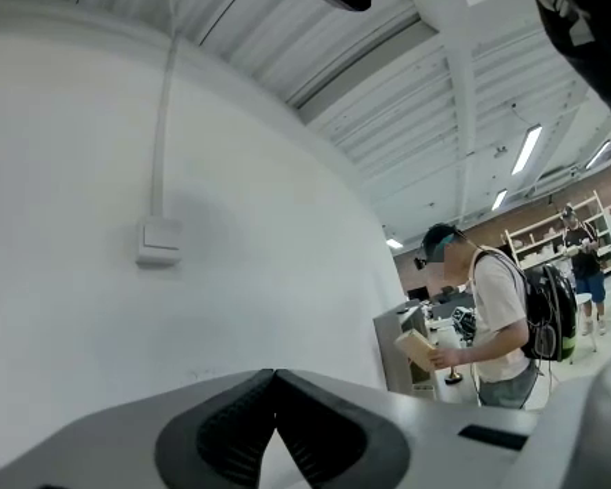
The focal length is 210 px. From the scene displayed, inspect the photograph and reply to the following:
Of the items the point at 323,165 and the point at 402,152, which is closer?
the point at 323,165

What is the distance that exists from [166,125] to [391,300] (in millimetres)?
1570

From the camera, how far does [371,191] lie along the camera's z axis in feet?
8.087

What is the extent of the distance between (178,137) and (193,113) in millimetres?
158

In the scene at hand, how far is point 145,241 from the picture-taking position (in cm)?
29.4

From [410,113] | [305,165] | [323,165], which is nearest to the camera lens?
[305,165]

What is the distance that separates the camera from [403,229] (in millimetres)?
3571

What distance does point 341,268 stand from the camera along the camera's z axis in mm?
950

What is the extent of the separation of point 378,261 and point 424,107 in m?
1.353

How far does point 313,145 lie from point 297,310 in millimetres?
1133

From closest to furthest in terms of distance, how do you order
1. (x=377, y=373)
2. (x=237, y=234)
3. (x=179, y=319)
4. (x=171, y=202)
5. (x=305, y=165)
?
(x=179, y=319), (x=171, y=202), (x=237, y=234), (x=377, y=373), (x=305, y=165)

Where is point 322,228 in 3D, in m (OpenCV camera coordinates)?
(0.075, -0.072, 0.944)

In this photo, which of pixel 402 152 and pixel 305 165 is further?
pixel 402 152

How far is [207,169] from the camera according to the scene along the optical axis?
1.738ft

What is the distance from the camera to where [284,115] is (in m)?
1.200

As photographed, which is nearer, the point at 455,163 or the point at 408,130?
the point at 408,130

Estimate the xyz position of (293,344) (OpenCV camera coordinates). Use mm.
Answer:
(-29, 275, 533)

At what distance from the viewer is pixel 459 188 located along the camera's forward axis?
110.18 inches

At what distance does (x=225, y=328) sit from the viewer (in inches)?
15.60

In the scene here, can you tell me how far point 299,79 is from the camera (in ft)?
3.909

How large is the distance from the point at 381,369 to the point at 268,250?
85.7 cm

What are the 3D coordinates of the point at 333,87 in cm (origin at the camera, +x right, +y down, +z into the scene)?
(20.8, -104.2, 125.0)

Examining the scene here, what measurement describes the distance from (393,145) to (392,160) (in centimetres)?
20.6
